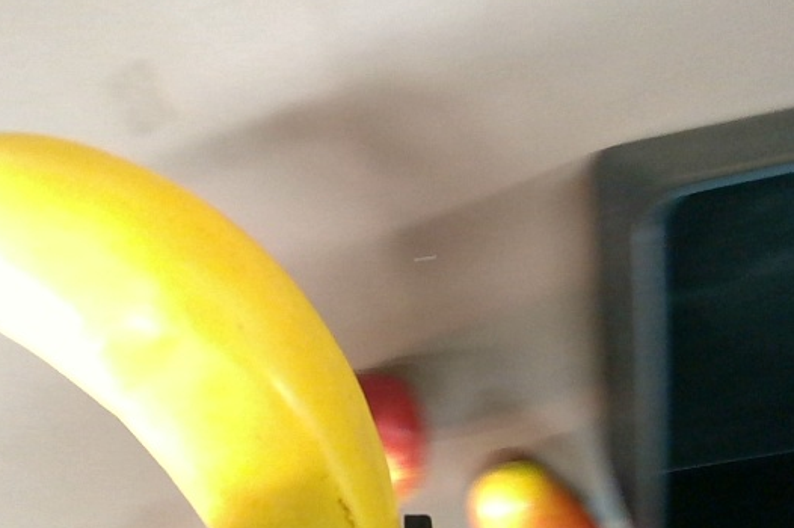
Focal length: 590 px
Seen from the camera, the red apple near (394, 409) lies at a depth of 30.7 cm.
